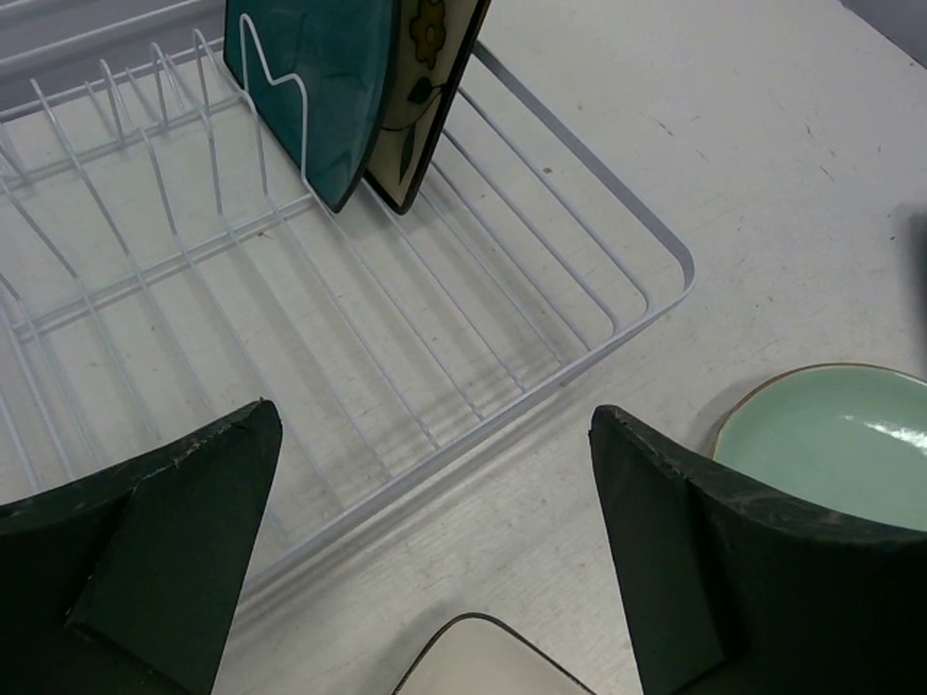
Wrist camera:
Question: Tapping the mint-green plate @ (832, 435) on its right edge sends it which way, away from the centre or toward the centre of the image?
1: away from the centre
2: toward the centre
Answer: 2

Question: Facing the lens head-on, would the mint-green plate @ (832, 435) be off to your left or right?
1: right
2: left
Answer: 2

Question: To tow the dish rack @ (181, 283) further from the centre of the photo, which side of it should the rope be tied to, left or right?
1: right
2: left
Answer: 2

